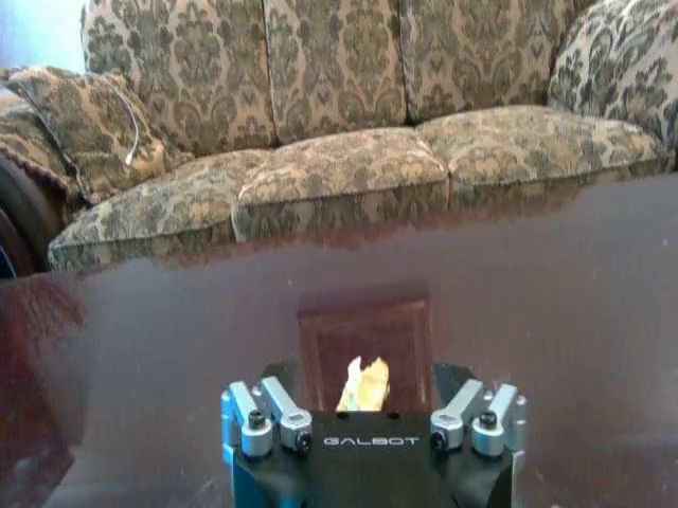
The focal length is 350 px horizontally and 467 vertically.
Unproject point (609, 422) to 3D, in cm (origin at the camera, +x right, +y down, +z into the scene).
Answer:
(15.9, 7.3, 20.3)

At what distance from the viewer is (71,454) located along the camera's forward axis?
0.250m

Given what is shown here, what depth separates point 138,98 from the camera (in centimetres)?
132.2

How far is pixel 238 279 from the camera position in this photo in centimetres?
43.2

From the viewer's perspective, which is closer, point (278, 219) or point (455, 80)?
point (278, 219)

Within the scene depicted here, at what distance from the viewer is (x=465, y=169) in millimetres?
840

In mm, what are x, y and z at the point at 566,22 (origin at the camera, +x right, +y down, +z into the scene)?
(810, -643, 1233)

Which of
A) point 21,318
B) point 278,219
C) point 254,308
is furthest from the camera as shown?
point 278,219

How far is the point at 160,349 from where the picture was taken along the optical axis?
33.7cm

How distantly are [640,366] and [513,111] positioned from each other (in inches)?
42.93

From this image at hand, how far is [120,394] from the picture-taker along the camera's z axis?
0.293m

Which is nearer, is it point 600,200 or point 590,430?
point 590,430

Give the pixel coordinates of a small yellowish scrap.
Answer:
[362,382]

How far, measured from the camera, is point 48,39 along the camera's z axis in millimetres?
1620

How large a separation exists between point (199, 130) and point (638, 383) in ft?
4.738

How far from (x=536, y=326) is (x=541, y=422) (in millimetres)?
85

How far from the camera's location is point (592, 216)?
0.426 m

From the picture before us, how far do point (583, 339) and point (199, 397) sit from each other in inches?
11.86
